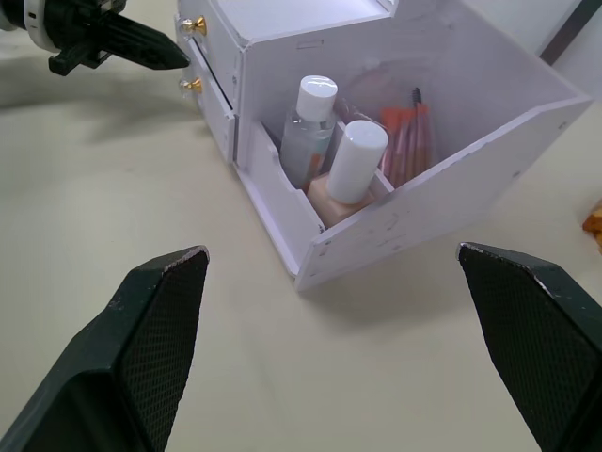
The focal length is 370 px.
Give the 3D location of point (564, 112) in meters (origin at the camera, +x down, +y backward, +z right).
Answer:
(-0.068, -0.226, 0.161)

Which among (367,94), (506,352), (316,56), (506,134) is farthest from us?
(367,94)

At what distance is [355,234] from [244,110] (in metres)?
0.115

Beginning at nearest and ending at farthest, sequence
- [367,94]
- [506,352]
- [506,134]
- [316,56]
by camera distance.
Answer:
[506,352] < [506,134] < [316,56] < [367,94]

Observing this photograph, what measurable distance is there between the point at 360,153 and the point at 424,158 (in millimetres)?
146

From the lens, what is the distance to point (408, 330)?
0.861 feet

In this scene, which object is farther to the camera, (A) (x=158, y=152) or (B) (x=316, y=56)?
(A) (x=158, y=152)

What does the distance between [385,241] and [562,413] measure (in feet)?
0.660

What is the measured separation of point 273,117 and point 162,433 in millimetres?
233

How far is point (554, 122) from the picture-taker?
0.232m

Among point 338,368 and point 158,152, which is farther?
point 158,152

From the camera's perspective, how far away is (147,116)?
1.100ft

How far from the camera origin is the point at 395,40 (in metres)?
0.268

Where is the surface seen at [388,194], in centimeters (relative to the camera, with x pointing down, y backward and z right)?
(-1.6, -21.2, 4.9)

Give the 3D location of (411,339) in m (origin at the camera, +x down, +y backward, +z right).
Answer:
(0.082, -0.259, 0.076)

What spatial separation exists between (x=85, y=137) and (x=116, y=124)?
28mm

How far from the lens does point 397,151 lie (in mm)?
301

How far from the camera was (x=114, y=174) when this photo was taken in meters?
0.292

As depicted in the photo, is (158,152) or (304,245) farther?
(158,152)

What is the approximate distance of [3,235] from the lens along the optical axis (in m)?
0.246

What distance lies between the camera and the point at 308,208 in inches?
8.95

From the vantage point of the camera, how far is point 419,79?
12.32 inches

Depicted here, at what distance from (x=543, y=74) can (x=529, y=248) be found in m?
0.154
